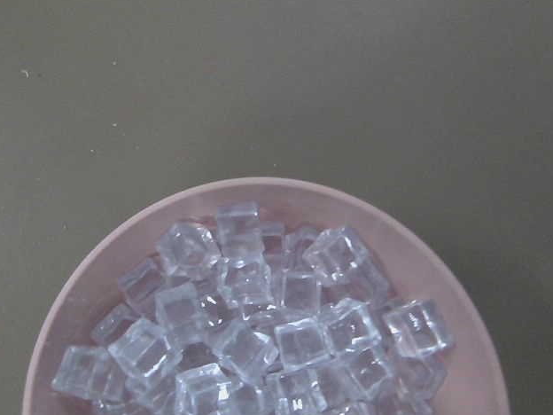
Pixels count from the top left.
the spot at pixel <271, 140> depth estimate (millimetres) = 301
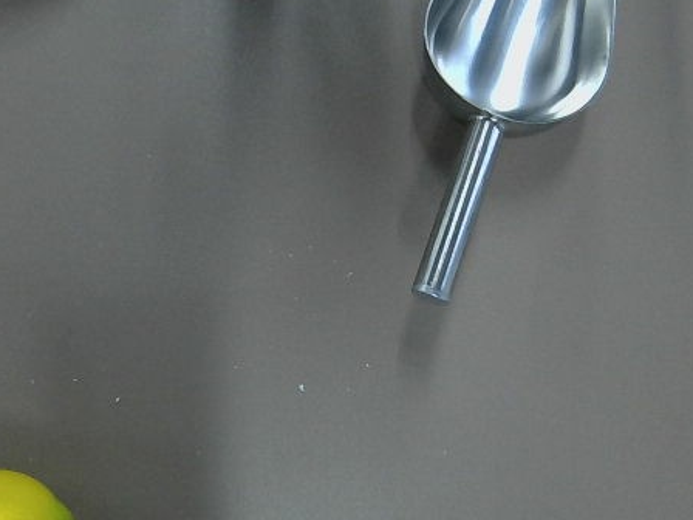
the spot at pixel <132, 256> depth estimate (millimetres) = 378
